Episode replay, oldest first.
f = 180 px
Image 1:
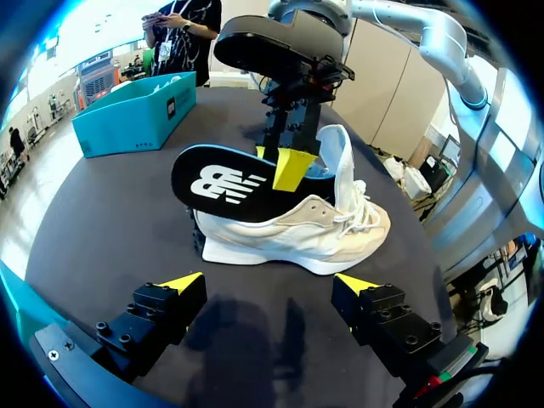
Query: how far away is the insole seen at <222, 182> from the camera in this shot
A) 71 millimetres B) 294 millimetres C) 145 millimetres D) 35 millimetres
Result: C
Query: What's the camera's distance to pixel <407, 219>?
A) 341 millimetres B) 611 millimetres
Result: A
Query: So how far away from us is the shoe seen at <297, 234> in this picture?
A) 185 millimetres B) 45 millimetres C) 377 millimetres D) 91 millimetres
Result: A
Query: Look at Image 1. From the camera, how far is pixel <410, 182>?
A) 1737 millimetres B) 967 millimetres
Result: A
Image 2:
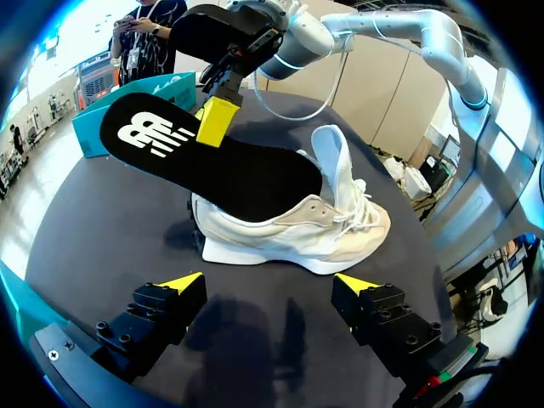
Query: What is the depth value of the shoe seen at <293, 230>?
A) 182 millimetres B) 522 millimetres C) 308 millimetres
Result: A
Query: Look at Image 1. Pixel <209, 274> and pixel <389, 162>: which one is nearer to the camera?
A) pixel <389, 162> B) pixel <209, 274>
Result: B
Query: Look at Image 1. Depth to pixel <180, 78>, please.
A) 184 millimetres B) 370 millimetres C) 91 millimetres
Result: B
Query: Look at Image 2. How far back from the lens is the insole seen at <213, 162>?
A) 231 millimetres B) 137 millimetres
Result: B
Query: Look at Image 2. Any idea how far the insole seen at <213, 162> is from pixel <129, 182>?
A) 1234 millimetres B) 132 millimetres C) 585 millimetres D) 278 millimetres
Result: D
